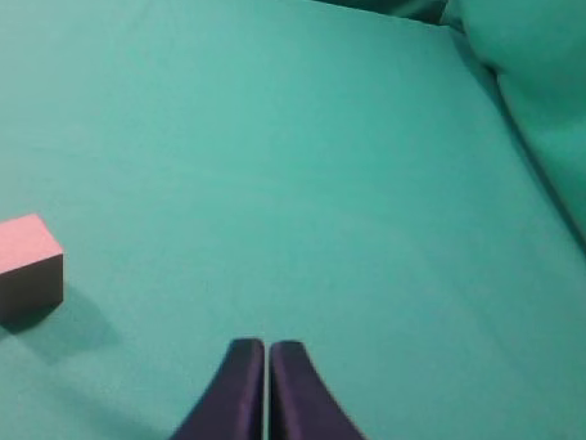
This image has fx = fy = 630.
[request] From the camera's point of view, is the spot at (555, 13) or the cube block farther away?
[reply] the spot at (555, 13)
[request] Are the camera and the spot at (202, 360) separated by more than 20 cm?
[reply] yep
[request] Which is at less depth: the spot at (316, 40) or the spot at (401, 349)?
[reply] the spot at (401, 349)
